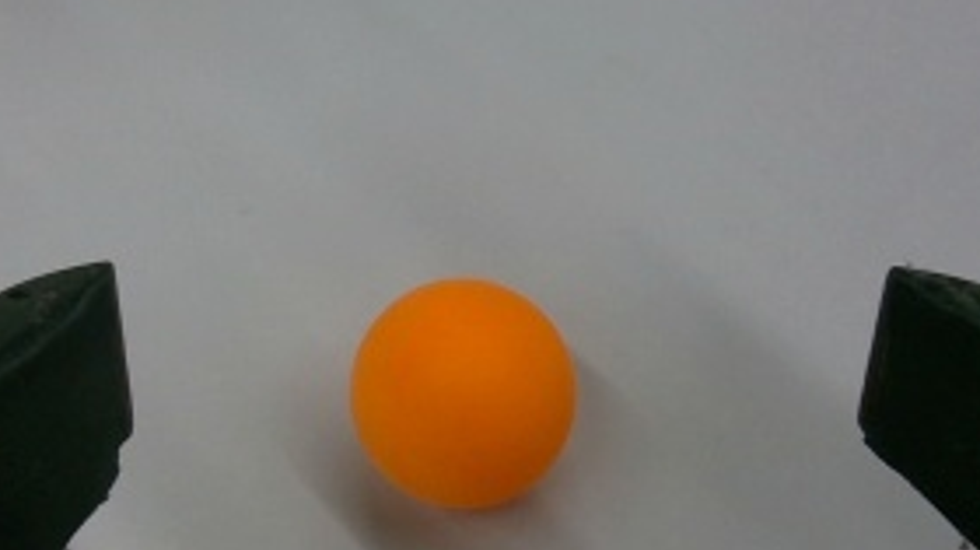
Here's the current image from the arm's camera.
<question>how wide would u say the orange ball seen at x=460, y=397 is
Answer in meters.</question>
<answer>approx. 0.04 meters</answer>
